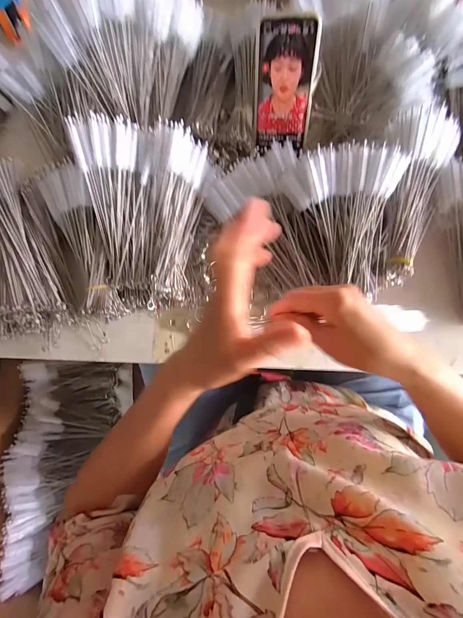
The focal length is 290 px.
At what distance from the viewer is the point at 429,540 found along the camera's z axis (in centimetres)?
16.9

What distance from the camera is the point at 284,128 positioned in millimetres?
440

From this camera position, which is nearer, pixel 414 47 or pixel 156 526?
pixel 156 526

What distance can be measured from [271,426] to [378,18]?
561 mm

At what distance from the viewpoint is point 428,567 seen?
15.9 centimetres

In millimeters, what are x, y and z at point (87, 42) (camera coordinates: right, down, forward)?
(-184, -340, 376)

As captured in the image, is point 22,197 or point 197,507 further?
point 22,197

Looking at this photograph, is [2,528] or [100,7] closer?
[100,7]

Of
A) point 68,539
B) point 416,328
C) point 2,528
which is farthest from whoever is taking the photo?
point 2,528

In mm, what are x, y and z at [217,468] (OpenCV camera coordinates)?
(-12, 141, 259)

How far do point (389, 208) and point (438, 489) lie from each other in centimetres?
31.8

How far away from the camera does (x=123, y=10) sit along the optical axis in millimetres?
361

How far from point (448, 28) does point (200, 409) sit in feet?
2.075

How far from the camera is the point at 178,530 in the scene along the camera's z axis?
0.738ft

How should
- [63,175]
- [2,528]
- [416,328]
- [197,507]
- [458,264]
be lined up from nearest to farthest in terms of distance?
[197,507], [416,328], [63,175], [458,264], [2,528]

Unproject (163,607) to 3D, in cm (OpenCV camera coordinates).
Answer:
(-4.1, 17.8, 17.6)

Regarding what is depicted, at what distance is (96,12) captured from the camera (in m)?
0.354

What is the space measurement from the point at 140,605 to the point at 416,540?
0.174 metres

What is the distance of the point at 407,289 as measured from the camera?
1.458ft

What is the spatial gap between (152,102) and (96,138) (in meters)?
0.135

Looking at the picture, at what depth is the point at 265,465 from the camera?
9.63 inches

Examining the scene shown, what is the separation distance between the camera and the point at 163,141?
372 millimetres

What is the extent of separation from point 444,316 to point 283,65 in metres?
0.417
